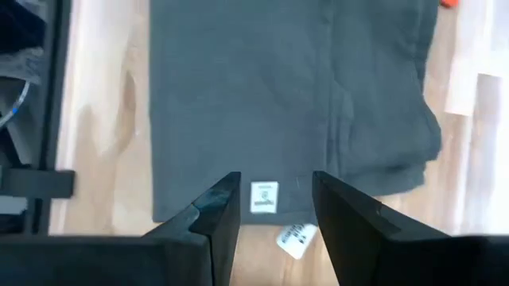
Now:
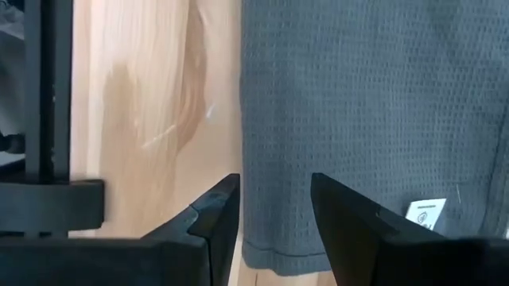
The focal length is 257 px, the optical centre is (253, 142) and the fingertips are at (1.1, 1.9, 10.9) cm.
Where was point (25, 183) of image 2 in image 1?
[30, 170]
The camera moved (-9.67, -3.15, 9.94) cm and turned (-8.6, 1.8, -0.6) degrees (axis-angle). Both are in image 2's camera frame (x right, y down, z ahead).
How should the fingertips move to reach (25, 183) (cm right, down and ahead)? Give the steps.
In image 1: (30, 170)
Lens distortion: small
Corrected for the turn = (30, 170) rotated by (8.6, -1.8, 0.6) degrees = (16, 129)
Shift in y = 129 - 183 = -54 px
Pixels from centre = 129 - 142 = -13 px
Depth = (focal length * move down - pixels from centre * move ahead) / shift = (257 * (-3.15) - (-13) * 9.94) / (-54) = (-809.55 - (-129.22)) / (-54) = -680.33 / (-54) = 12.6 cm
Right of the camera: about -11.3 cm
Down from the camera: about 2.1 cm
From the fingertips = (right, down, depth) - fingertips = (-11.3, 2.1, 12.6) - (1.1, 1.9, 10.9) = (-12.4, 0.2, 1.7) cm
Is that point where the fingertips would close? no
